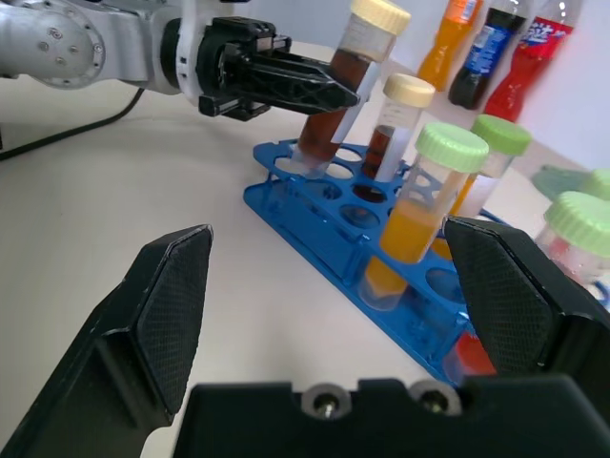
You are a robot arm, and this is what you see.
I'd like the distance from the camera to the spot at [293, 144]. around 12.1 inches
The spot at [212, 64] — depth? around 9.1 inches
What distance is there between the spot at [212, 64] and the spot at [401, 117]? around 5.2 inches
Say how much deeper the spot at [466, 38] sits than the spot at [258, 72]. around 19.8 inches
